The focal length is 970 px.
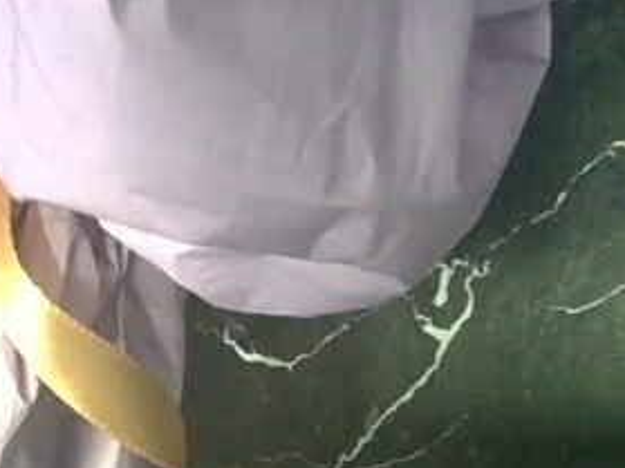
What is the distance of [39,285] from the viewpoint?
0.124m

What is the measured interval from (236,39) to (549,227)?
0.204 feet

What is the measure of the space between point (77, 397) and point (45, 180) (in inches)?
1.27

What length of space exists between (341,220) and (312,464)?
74 mm

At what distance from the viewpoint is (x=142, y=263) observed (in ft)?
0.454

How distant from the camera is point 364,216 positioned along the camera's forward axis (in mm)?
92

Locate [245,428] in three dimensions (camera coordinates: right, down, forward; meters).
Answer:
(-0.012, 0.033, 0.164)

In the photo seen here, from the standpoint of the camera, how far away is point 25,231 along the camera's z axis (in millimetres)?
124

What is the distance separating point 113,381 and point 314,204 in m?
0.045

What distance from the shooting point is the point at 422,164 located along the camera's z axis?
92 millimetres

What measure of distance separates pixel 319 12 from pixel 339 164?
0.013 meters

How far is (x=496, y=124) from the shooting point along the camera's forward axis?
106 mm

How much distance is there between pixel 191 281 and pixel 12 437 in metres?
0.035

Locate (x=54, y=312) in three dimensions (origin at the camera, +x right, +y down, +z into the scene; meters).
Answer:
(-0.032, 0.010, 0.118)

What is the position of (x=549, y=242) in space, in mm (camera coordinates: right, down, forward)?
(30, 2, 130)

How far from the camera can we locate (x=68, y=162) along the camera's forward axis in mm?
90

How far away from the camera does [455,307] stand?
0.455ft

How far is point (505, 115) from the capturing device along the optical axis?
0.107 m
